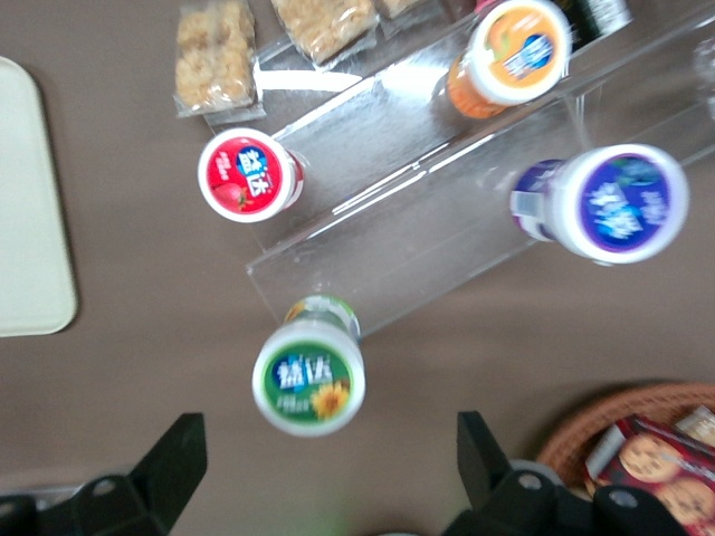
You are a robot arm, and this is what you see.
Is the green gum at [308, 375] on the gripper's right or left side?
Left.
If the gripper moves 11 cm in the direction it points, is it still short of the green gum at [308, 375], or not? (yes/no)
No.
